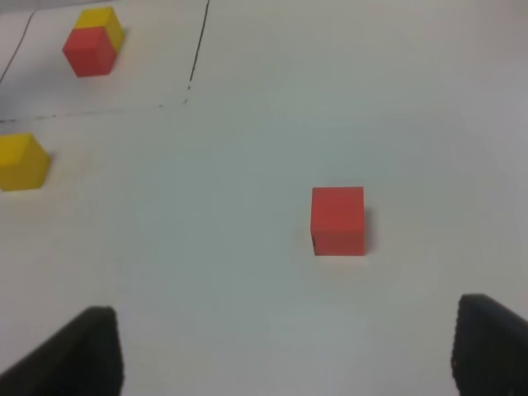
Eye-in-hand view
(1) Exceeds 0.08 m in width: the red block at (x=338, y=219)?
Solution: nope
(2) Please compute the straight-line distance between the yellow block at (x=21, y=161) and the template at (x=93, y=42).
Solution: 0.175 m
